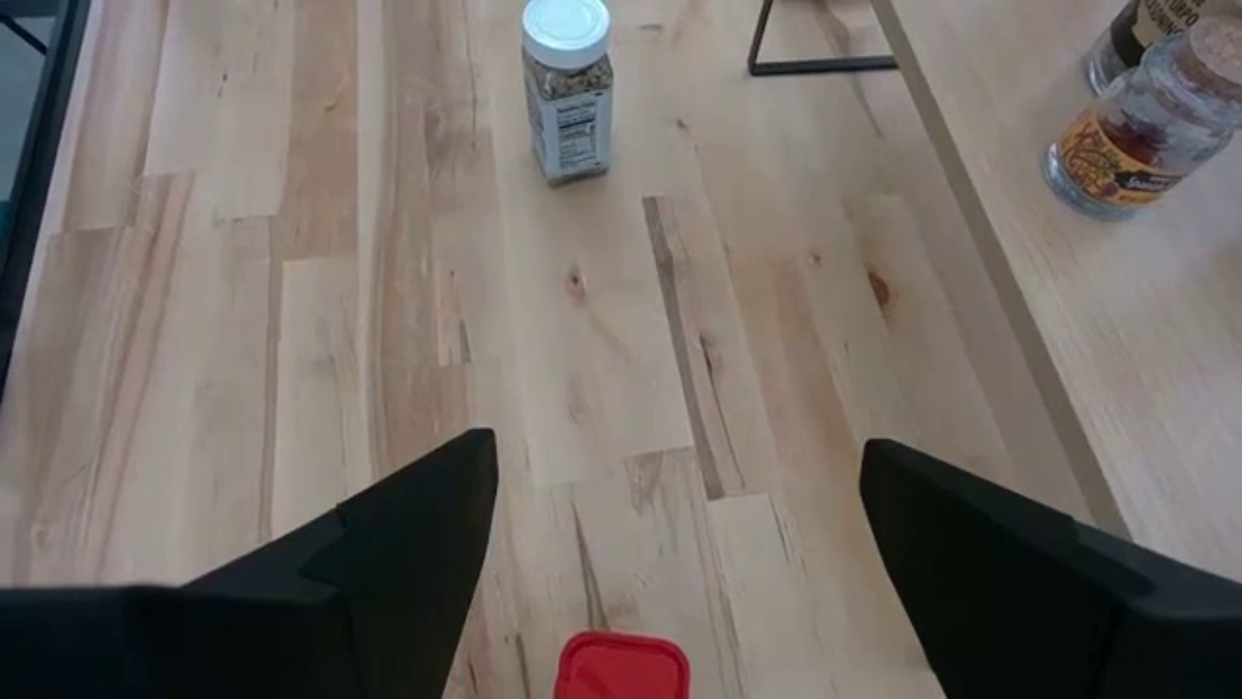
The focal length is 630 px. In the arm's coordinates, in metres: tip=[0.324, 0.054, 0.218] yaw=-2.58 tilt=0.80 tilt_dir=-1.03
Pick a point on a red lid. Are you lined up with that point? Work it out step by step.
Red lid: at (618, 666)
Spot straight below the gripper: (634, 584)
Offset right in the image ≈ -0.009 m
Offset up in the image ≈ -0.035 m
Image right, in the arm's axes = (cos(yaw), sin(yaw)) = (cos(-2.58), sin(-2.58)) = (-0.846, -0.533)
Image up, in the arm's axes = (-sin(yaw), cos(yaw)) = (0.533, -0.846)
Move = offset right · image right + offset up · image up = -0.009 · (-0.846, -0.533) + (-0.035) · (0.533, -0.846) = (-0.011, 0.034) m
Target = tip + move = (0.324, 0.054) + (-0.011, 0.034) = (0.313, 0.088) m
Length of the move = √((-0.011)² + 0.034²) = 0.036 m
Lined up (within 0.02 m)? 0.036 ≥ 0.02, so no
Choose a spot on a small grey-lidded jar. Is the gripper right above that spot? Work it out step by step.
Small grey-lidded jar: at (567, 65)
Spot straight below the gripper: (634, 584)
Offset right in the image ≈ -0.039 m
Offset up in the image ≈ 0.239 m
Image right, in the arm's axes = (cos(yaw), sin(yaw)) = (cos(-2.58), sin(-2.58)) = (-0.846, -0.533)
Image up, in the arm's axes = (-sin(yaw), cos(yaw)) = (0.533, -0.846)
Move = offset right · image right + offset up · image up = -0.039 · (-0.846, -0.533) + 0.239 · (0.533, -0.846) = (0.160, -0.181) m
Target = tip + move = (0.324, 0.054) + (0.160, -0.181) = (0.484, -0.127) m
Length of the move = √(0.160² + (-0.181)²) = 0.242 m
Lined up (within 0.02 m)? 0.242 ≥ 0.02, so no
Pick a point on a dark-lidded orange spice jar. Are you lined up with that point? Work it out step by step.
Dark-lidded orange spice jar: at (1161, 119)
Spot straight below the gripper: (634, 584)
Offset right in the image ≈ 0.163 m
Offset up in the image ≈ 0.126 m
Image right, in the arm's axes = (cos(yaw), sin(yaw)) = (cos(-2.58), sin(-2.58)) = (-0.846, -0.533)
Image up, in the arm's axes = (-sin(yaw), cos(yaw)) = (0.533, -0.846)
Move = offset right · image right + offset up · image up = 0.163 · (-0.846, -0.533) + 0.126 · (0.533, -0.846) = (-0.071, -0.193) m
Target = tip + move = (0.324, 0.054) + (-0.071, -0.193) = (0.253, -0.139) m
Length of the move = √((-0.071)² + (-0.193)²) = 0.206 m
Lined up (within 0.02 m)? 0.206 ≥ 0.02, so no
